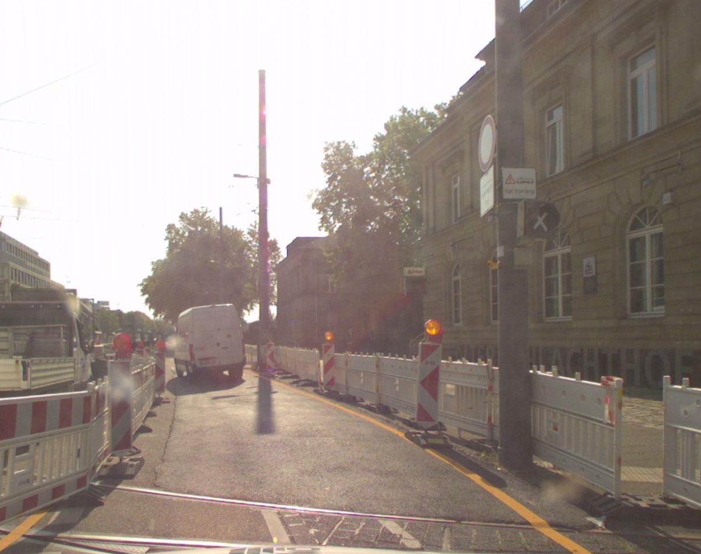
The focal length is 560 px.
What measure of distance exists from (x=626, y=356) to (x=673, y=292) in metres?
1.73

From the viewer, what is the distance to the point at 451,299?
2603cm

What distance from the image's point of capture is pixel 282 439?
7.62 meters

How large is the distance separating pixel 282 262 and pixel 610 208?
49.1 meters

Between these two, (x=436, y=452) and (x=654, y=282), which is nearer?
(x=436, y=452)

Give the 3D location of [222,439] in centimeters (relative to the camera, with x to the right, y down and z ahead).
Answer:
(-185, 228, 771)

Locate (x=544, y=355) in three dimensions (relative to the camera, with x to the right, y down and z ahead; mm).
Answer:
(5561, 2338, 17539)

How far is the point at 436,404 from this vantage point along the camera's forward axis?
7.62 m

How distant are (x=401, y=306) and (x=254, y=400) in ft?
147

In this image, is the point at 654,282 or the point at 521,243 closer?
the point at 654,282

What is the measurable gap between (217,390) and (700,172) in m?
12.5

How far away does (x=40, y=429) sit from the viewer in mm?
4046

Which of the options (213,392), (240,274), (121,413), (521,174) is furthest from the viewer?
(240,274)

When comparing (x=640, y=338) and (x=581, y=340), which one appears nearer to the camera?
(x=640, y=338)

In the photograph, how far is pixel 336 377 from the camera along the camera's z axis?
13.9 meters

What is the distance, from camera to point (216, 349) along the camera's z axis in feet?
60.2

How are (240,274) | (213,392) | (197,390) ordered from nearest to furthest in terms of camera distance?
(213,392), (197,390), (240,274)

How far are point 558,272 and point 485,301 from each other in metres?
3.99

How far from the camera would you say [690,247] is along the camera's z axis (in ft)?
44.9

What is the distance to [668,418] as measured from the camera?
5041mm

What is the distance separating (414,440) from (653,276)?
10216mm

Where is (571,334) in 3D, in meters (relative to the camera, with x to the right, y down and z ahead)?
(6.19, 1.69, 17.28)

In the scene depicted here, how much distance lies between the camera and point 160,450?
7216 millimetres
